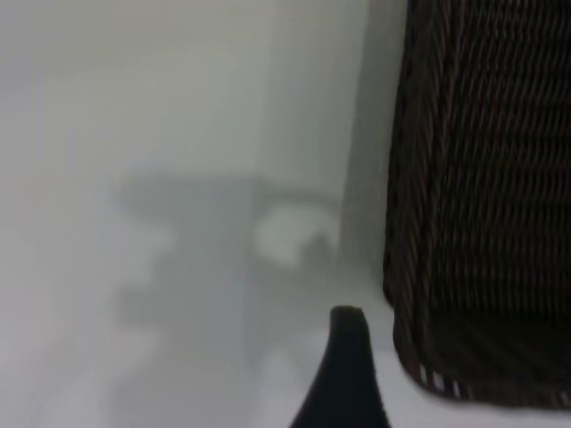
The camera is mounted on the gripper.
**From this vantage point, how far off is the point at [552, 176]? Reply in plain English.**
I'd say 0.372 metres.

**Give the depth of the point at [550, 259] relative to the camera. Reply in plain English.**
Approximately 0.372 metres.

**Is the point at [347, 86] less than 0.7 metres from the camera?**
yes

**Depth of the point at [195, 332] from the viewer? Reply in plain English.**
It's about 0.363 metres away.

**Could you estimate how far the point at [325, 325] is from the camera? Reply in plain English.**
0.375 metres, roughly.

